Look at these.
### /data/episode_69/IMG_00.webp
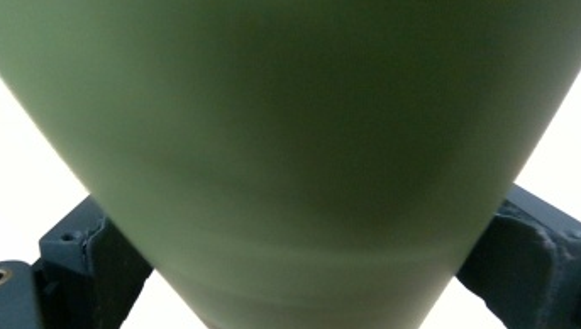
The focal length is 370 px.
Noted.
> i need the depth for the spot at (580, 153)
19.6 cm.
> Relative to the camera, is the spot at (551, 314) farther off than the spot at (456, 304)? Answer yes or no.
No.
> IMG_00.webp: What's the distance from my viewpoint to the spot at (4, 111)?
27.0 cm.
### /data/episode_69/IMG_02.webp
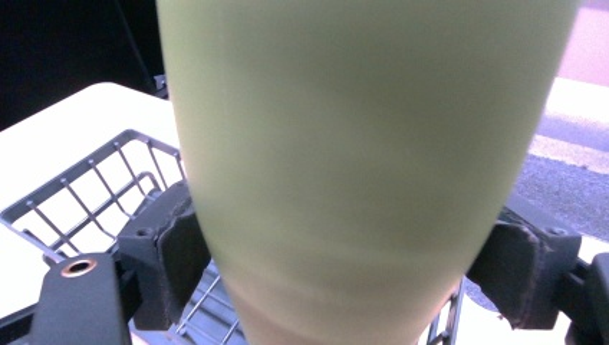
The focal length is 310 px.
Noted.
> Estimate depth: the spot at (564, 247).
6.4 cm.
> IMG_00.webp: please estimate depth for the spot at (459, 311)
15.3 cm.
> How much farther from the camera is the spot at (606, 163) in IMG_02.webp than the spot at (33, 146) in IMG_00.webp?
113.6 cm.
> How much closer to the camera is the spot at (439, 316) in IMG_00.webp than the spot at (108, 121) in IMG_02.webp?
24.7 cm.
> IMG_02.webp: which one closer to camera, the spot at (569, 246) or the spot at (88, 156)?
The spot at (569, 246).
